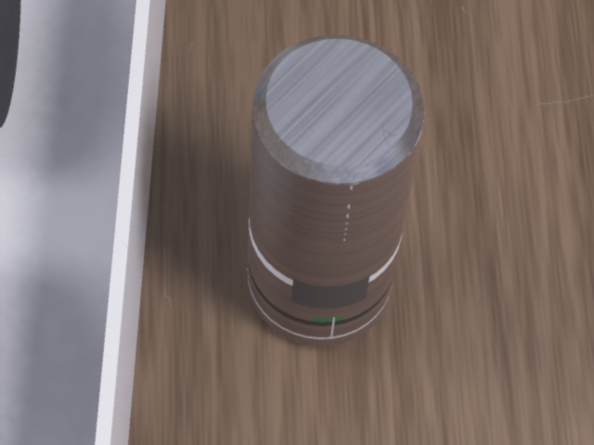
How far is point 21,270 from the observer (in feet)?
2.26

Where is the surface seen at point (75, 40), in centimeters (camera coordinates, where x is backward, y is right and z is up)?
(-73.3, -8.7, 7.1)

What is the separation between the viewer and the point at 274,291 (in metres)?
0.65

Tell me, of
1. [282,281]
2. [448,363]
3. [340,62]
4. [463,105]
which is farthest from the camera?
[463,105]

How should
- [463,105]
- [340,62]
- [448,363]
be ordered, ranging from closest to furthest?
[340,62]
[448,363]
[463,105]

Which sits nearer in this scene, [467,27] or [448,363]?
[448,363]

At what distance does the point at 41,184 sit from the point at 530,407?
200 mm

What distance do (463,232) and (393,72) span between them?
0.459ft

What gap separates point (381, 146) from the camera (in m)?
0.57

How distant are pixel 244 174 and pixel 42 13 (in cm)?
10.6

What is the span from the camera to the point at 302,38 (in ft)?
2.43

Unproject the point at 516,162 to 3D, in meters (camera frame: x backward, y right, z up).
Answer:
(-0.719, 0.084, 0.023)

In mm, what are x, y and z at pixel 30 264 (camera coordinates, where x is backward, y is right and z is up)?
(-689, -98, -16)

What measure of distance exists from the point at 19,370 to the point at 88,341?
27 mm

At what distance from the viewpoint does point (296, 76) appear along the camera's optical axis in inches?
22.69

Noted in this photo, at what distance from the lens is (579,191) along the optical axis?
0.71 metres

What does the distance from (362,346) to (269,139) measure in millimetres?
137

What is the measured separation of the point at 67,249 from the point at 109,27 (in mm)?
98

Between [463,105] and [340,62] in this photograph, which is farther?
[463,105]

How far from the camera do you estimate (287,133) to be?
567mm

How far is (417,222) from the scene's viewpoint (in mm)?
706

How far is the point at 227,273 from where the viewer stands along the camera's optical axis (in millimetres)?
693

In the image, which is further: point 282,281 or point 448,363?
point 448,363
